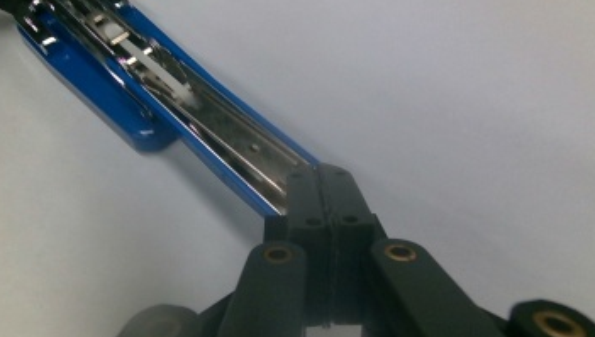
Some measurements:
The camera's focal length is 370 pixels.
the surface at (517, 180) distance to camera: 15.7 centimeters
sensor-to-surface at (577, 241) distance: 14.3 centimeters
the surface at (328, 138)/the surface at (248, 12) closer to camera: the surface at (328, 138)
